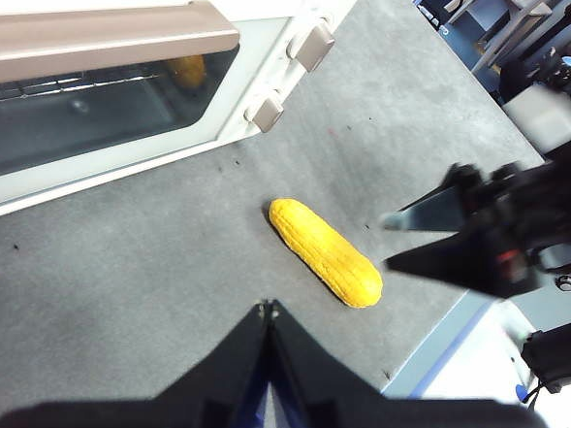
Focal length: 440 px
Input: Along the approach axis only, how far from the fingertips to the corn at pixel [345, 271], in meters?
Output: 0.261m forward.
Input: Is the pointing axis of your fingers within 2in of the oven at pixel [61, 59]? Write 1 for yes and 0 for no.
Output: 0
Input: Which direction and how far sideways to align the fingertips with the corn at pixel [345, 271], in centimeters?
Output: Just about 7.0cm right.
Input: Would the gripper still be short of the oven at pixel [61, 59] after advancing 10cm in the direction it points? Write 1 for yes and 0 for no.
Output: 0
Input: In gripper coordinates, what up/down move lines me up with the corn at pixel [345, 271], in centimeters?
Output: It's 11.0cm down in the gripper's frame.
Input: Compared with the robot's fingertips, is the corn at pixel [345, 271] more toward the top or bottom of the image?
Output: The corn at pixel [345, 271] is nearer the top of the image than the robot's fingertips.
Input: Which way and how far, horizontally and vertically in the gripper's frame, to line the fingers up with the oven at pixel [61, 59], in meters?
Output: The gripper should go 0.079m left and 0.071m up.
